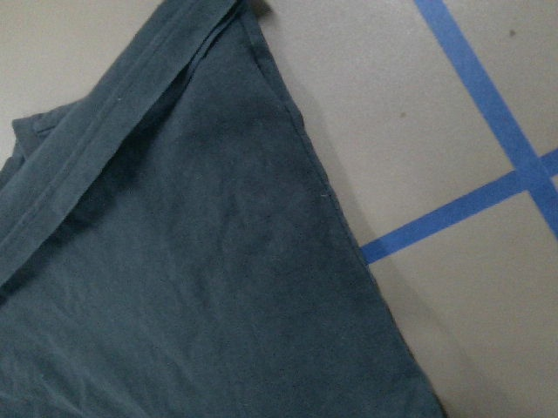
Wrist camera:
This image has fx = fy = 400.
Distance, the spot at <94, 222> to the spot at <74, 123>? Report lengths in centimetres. 6.4 centimetres
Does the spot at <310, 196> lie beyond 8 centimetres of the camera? Yes
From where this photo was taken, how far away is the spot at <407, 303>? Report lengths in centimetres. 19.9 centimetres
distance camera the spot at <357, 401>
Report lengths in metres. 0.195 metres
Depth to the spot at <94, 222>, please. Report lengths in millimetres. 262 millimetres
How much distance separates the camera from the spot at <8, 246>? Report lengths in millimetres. 288 millimetres
